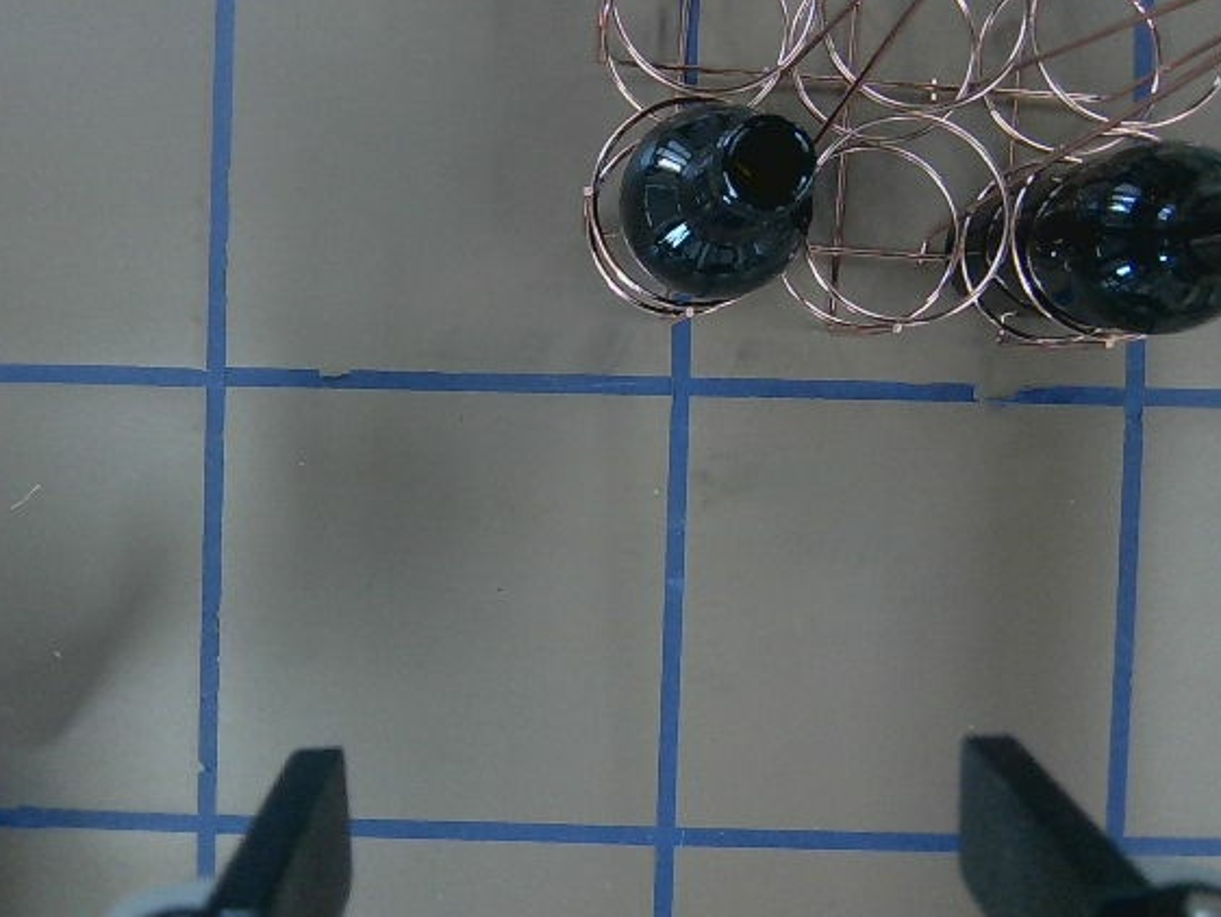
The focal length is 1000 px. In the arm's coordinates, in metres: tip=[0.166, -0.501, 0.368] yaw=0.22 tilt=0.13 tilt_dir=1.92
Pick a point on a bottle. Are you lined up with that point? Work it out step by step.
Bottle: pixel (720, 179)
Going straight down, the gripper lands at: (609, 527)
Error right in the picture ≈ 0.028 m
Error up in the picture ≈ 0.122 m
Picture right, in the arm's axes = (cos(yaw), sin(yaw)) = (cos(0.22), sin(0.22)) = (0.976, 0.218)
Picture up, in the arm's axes = (-sin(yaw), cos(yaw)) = (-0.218, 0.976)
Move = error right · picture right + error up · picture up = 0.028 · (0.976, 0.218) + 0.122 · (-0.218, 0.976) = (0.001, 0.125) m
Target = tip + move = (0.166, -0.501) + (0.001, 0.125) = (0.167, -0.376) m
Distance to move = √(0.001² + 0.125²) = 0.125 m
Lined up (within 0.02 m)? 0.125 ≥ 0.02, so no
